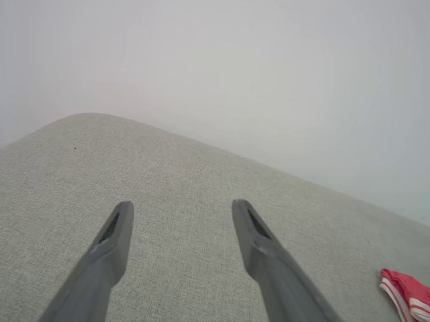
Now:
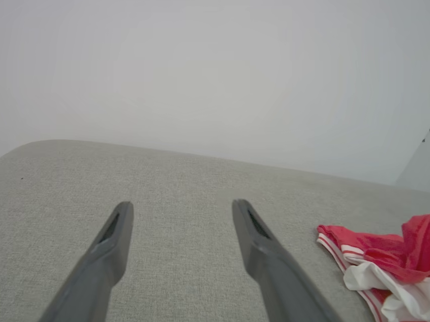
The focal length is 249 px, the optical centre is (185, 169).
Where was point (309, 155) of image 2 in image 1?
[362, 182]
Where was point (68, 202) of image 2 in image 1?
[119, 183]
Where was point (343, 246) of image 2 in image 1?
[411, 300]
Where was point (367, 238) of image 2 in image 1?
out of view
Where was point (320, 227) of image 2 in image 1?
[385, 271]
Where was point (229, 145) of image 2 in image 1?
[279, 154]
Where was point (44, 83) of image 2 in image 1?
[106, 55]
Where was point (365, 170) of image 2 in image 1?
[419, 211]
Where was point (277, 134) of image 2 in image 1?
[333, 153]
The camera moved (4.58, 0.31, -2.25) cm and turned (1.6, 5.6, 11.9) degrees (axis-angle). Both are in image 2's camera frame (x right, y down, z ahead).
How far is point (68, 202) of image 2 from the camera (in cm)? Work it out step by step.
Match in image 1: (119, 183)
Lens distortion: small
Without the rotation = (119, 183) rotated by (-1.6, -5.6, -11.9) degrees = (97, 207)
Disparity in x = 97 - 68 = 29 px
Pixels from centre = 97 - 185 = -88 px
Depth = (focal length * move right - pixels from centre * move ahead) / disparity = (249 * 4.58 - (-88) * (-2.25)) / 29 = (1140.42 - 198) / 29 = 942.42 / 29 = 32.5 cm
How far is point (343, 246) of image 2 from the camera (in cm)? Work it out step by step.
Match in image 1: (411, 300)
Lens distortion: too large to triangulate
Depth by eye: about 27.6 cm
